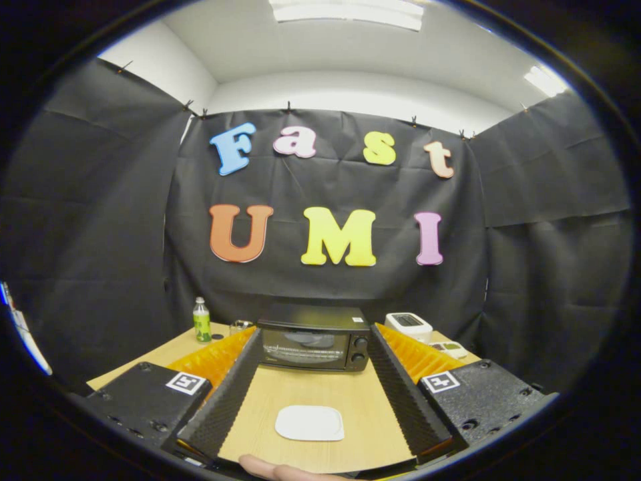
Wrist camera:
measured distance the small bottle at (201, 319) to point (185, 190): 76.7 cm
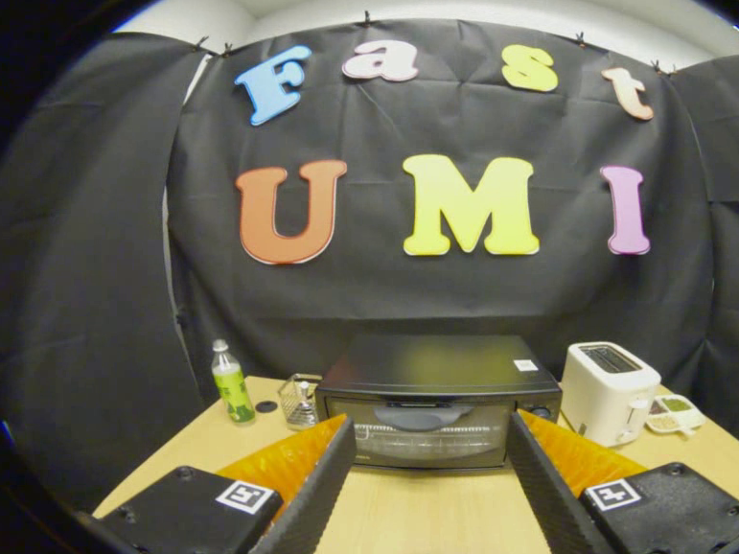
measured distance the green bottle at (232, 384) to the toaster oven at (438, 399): 40.2 cm
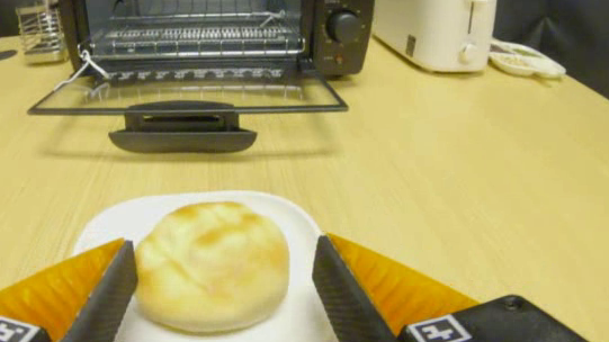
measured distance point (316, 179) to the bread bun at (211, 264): 14.1 cm
